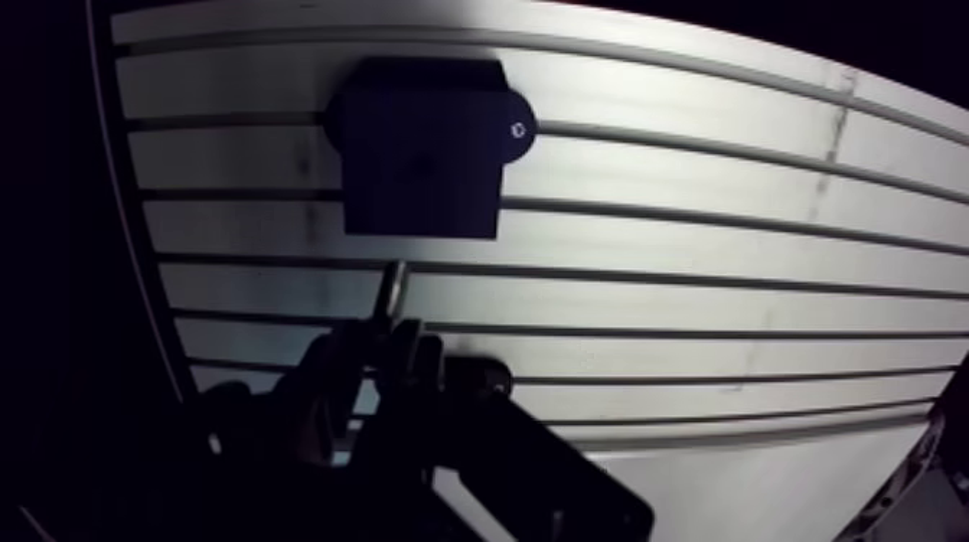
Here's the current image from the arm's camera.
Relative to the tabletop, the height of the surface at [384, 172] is 0.070 m.
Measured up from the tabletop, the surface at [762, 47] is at 0.000 m.
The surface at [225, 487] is 0.251 m above the tabletop.
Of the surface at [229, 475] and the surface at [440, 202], the surface at [229, 475] is higher.
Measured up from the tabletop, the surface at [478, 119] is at 0.070 m.
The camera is 0.303 m above the tabletop.
